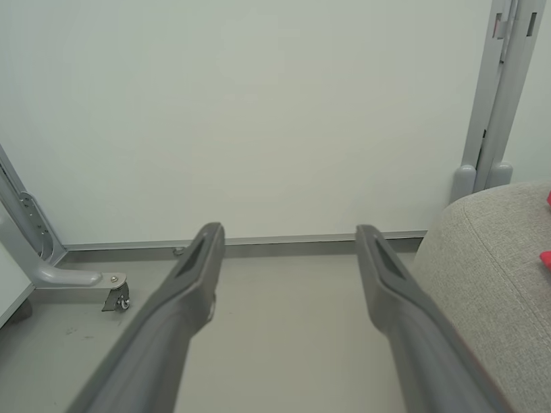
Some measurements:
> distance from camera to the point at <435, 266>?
around 38.6 centimeters
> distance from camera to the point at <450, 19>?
around 51.7 centimeters
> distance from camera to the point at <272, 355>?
around 61.2 centimeters
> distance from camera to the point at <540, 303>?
around 25.9 centimeters
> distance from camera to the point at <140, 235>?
around 81.4 centimeters
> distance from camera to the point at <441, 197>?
around 68.8 centimeters
